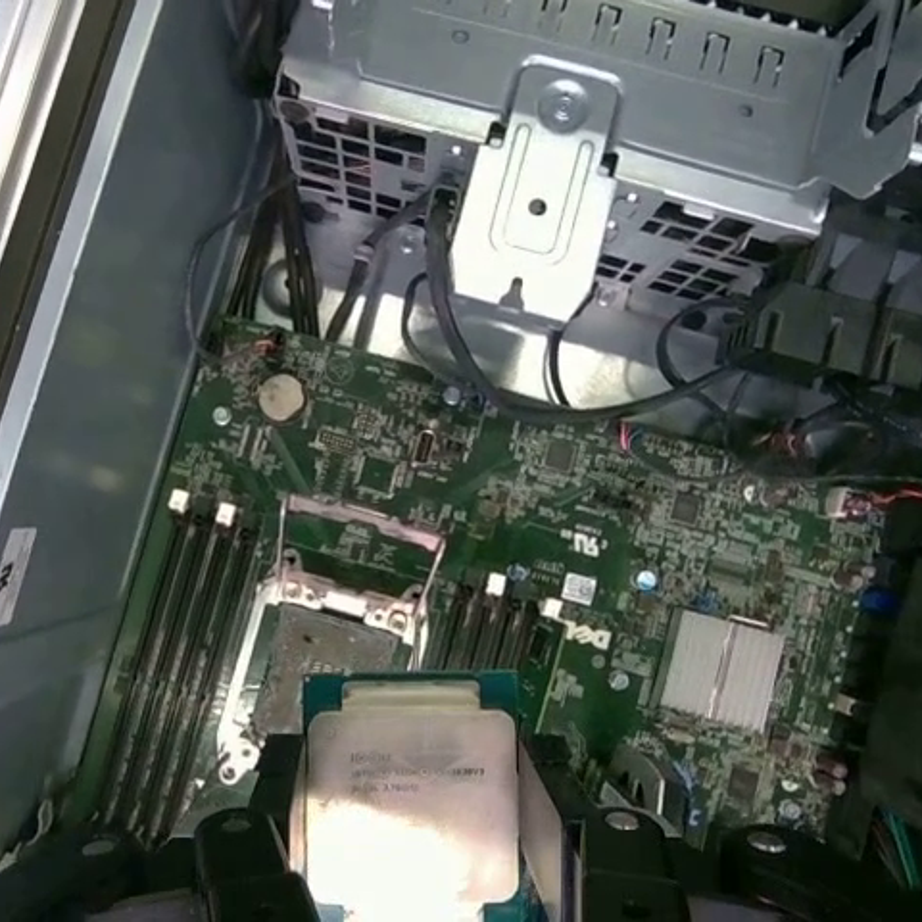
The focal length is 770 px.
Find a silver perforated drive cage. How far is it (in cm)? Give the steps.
Position in the image: (640, 145)
Opposite edges: (292, 160), (917, 160)
Size in the image = 917 − 292 = 625 px
Physical size ≈ 21.2 cm
Depth = focal length × physical size ÷ size in the image = 770 × 21.2 ÷ 625 = 26.1 cm
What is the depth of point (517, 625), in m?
0.32
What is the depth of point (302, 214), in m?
0.35
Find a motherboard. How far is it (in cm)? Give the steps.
Position in the image: (360, 519)
Opposite edges: (139, 562), (838, 759)
Size in the image = √((838 − 139)² + (759 − 562)²) = 726 px
Physical size ≈ 30.8 cm
Depth = focal length × physical size ÷ size in the image = 770 × 30.8 ÷ 726 = 32.7 cm
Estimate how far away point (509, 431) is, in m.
0.33
